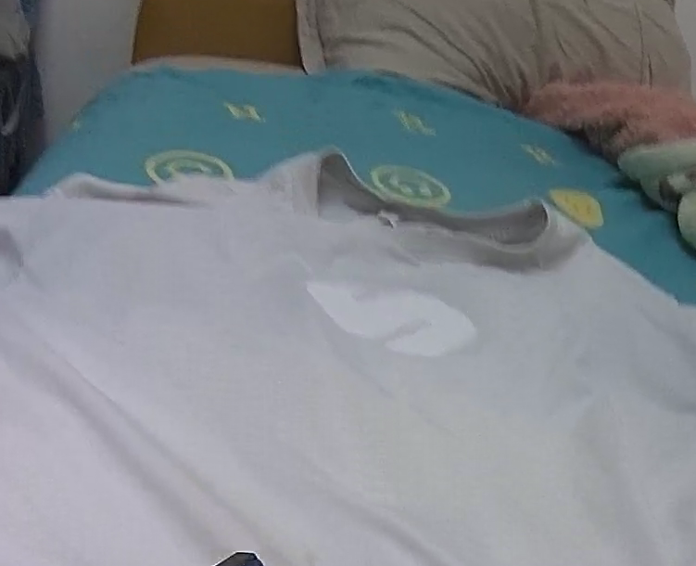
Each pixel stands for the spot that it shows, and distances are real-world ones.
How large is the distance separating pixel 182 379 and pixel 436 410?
0.121 m

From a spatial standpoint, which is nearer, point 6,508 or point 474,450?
point 6,508

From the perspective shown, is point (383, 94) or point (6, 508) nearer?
point (6, 508)

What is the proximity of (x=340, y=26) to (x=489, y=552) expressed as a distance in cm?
83.2

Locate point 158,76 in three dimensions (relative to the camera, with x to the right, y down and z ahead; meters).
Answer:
(-0.241, -0.259, 0.816)

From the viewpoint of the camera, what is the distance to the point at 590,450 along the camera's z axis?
1.069ft

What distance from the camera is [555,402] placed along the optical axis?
351 mm

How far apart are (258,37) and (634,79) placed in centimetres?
59.3

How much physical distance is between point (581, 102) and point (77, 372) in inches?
32.75

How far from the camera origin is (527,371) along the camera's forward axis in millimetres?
368

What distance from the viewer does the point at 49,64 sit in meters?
1.135

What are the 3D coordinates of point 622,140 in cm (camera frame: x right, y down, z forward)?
(35.5, -19.9, 86.0)

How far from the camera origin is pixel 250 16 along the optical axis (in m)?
0.981

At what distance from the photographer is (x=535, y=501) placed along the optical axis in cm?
27.9

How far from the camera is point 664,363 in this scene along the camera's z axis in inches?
17.15

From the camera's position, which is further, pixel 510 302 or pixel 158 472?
pixel 510 302

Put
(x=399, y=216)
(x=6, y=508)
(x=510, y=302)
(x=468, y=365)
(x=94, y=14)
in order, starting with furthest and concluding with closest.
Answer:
1. (x=94, y=14)
2. (x=399, y=216)
3. (x=510, y=302)
4. (x=468, y=365)
5. (x=6, y=508)

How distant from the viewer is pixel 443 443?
0.980 feet

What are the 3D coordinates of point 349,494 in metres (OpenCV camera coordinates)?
(-0.001, 0.083, 0.265)

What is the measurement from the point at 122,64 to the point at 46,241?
33.52 inches

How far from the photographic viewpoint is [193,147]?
0.630 meters

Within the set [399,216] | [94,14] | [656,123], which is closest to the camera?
[399,216]

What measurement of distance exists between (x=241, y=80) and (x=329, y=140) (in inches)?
7.80
